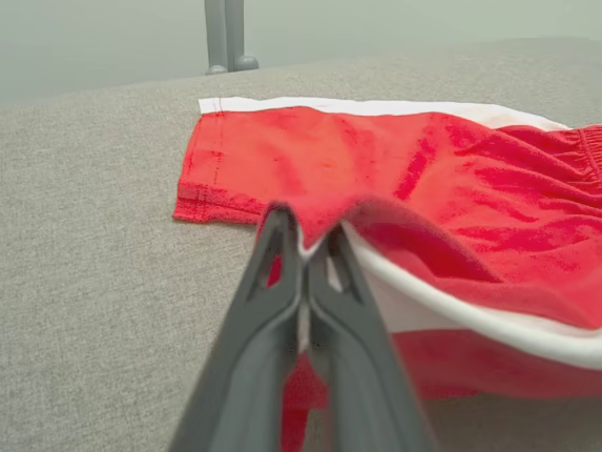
Measured from the camera, the farther of the point at (164, 399) and the point at (90, 184) is the point at (90, 184).
By my estimate, the point at (554, 65) is 53 cm from the camera.
In this photo, of the point at (48, 155) and the point at (535, 248), the one closer to the camera is the point at (535, 248).
From where the picture was taken, the point at (562, 449) is about 22 cm away.
Looking through the camera, the point at (499, 426) is about 23 cm away.
